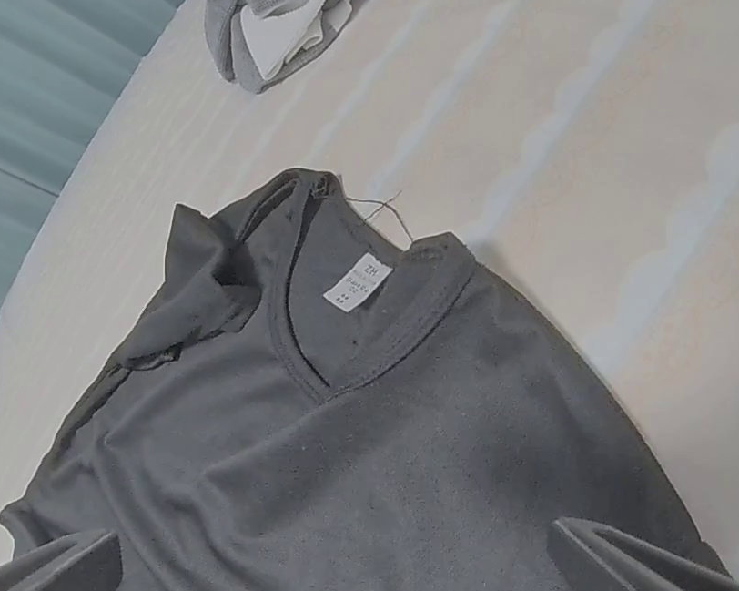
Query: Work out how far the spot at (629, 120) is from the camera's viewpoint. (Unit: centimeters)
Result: Roughly 17.4 cm from the viewpoint.
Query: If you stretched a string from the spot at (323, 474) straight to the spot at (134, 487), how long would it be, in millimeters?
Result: roughly 190 mm
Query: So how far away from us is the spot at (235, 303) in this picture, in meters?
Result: Estimated at 0.281 m.
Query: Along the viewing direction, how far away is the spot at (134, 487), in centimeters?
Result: About 30.3 cm from the camera.
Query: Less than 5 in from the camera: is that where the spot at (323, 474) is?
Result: No.
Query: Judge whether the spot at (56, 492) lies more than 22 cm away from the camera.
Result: Yes.
